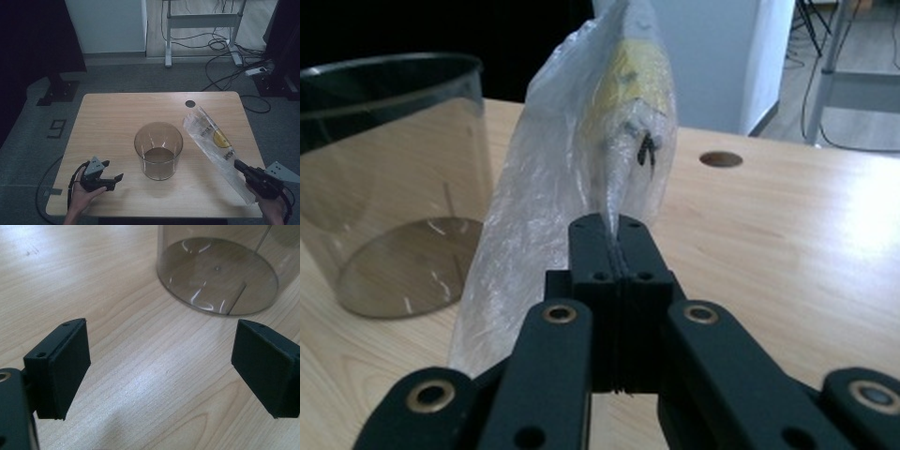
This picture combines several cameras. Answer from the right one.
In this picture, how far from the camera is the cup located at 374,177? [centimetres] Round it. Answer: About 23 cm.
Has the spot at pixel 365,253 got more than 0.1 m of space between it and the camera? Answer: Yes.
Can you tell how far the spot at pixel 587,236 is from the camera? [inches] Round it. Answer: About 4 in.
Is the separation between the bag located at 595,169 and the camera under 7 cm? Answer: No.
